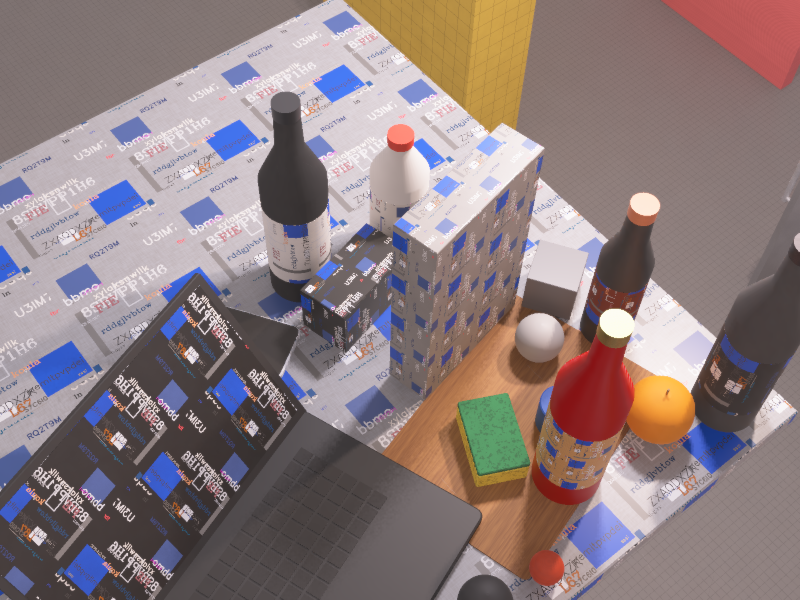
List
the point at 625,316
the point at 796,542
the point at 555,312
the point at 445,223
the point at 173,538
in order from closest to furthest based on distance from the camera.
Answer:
the point at 625,316 < the point at 445,223 < the point at 173,538 < the point at 555,312 < the point at 796,542

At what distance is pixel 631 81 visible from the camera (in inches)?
107.64

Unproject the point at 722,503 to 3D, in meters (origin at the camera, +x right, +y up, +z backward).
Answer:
(0.620, -0.391, -2.099)

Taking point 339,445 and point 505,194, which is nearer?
point 505,194

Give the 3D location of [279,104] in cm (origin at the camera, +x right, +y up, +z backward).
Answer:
(-12.0, 19.4, -108.5)

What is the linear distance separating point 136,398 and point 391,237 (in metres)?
0.384

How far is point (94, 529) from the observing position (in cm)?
103.3

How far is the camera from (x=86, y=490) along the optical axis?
102.5 cm

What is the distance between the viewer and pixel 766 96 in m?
2.714

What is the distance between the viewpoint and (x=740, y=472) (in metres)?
2.137

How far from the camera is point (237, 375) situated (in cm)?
114.6

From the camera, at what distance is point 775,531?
206.9 cm

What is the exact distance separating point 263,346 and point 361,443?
17.2cm

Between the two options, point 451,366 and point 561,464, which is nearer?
point 561,464

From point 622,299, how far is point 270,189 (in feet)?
1.318

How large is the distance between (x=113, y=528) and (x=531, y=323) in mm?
503

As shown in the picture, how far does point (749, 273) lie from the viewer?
7.899 ft
